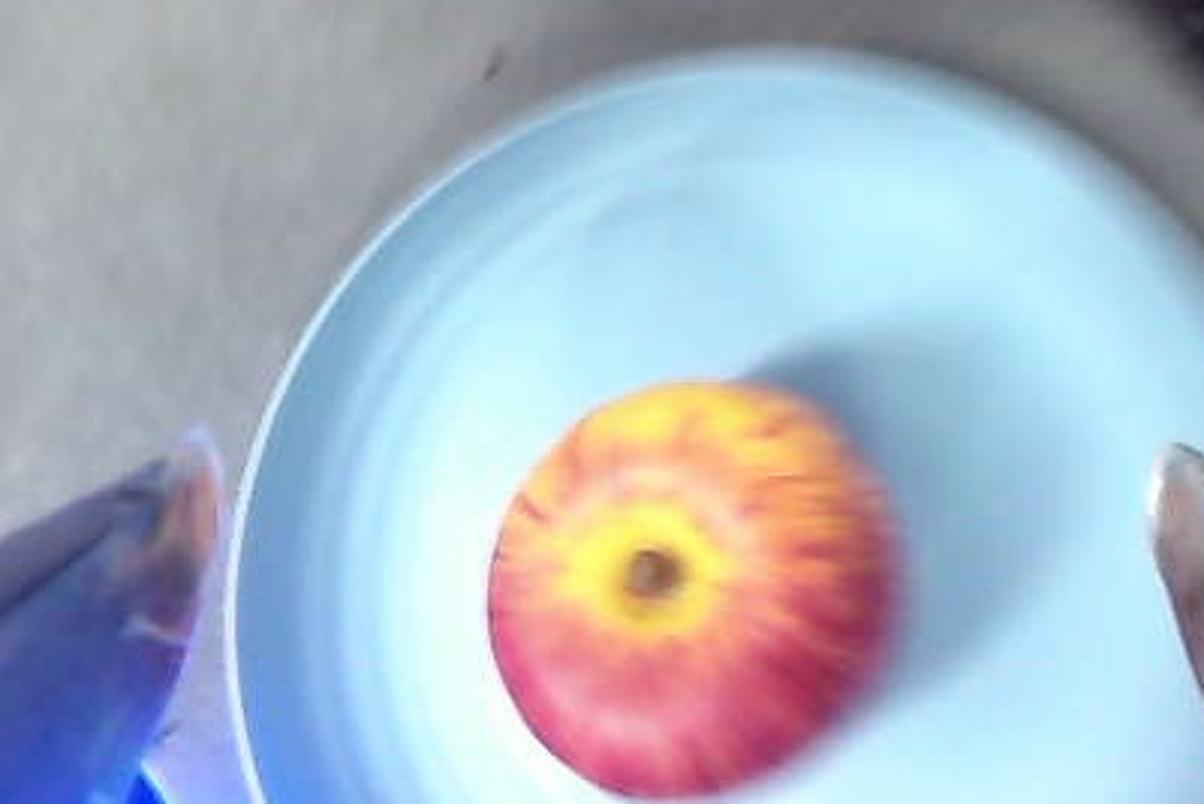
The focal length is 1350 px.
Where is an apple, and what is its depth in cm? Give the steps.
Position in the image: (693, 573)
Endpoints: (692, 383), (692, 796)
Size in the image = 796 − 383 = 413 px
Physical size ≈ 6.2 cm
Distance from the camera = focal length × physical size / size in the image = 1350 × 6.2 / 413 = 20.3 cm
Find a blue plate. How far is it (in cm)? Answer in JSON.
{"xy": [862, 233], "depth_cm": 27.9}
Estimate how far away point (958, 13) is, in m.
0.288
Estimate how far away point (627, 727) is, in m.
0.207
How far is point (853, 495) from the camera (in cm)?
21.2
